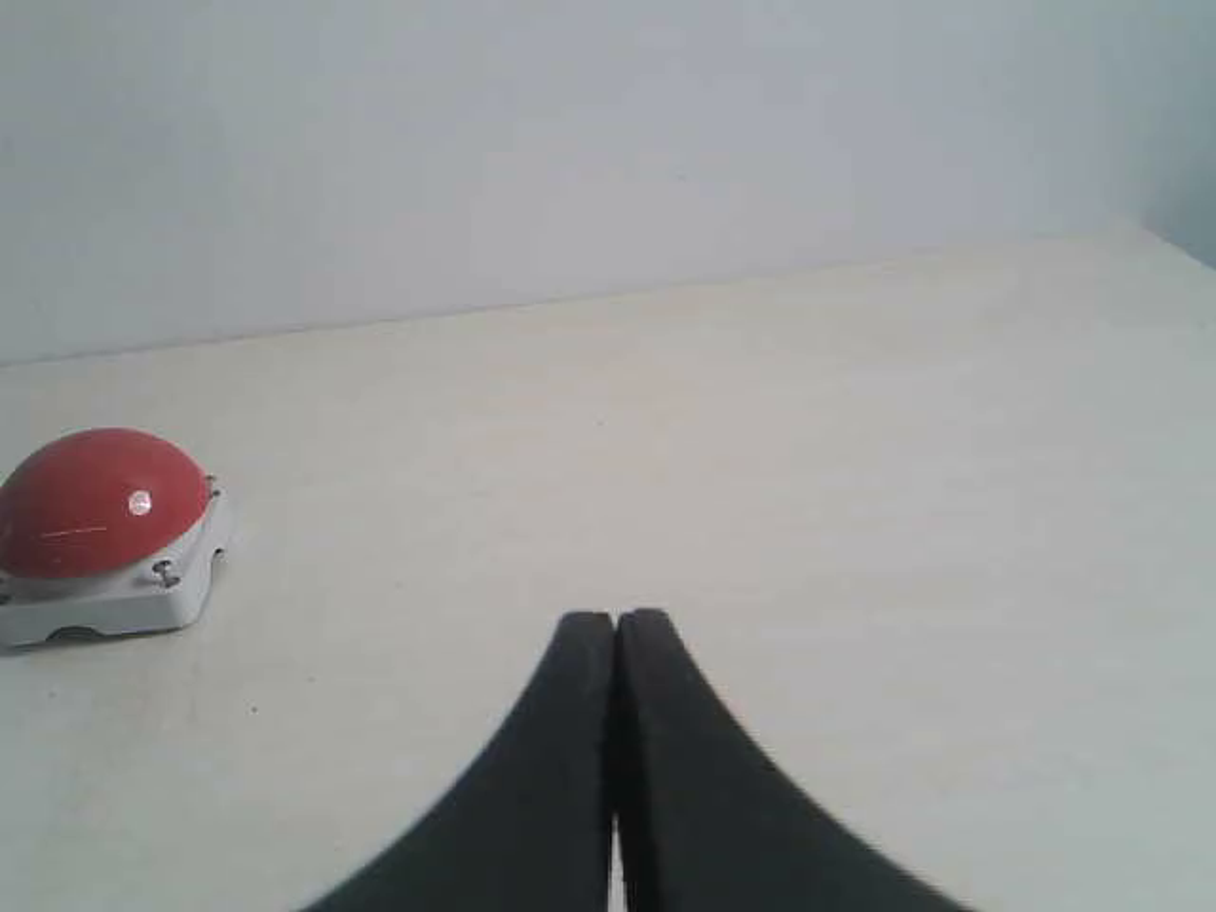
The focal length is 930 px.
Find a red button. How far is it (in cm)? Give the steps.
Pixel: (105, 534)
Edge pixels: (114, 428), (114, 637)
Apparent size = 637 − 428 = 209 px
True size ≈ 9.5 cm
Depth = focal length × true size ÷ apparent size = 930 × 9.5 ÷ 209 = 42.3 cm
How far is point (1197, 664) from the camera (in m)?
0.346
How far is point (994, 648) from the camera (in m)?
0.362
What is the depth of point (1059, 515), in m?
0.424
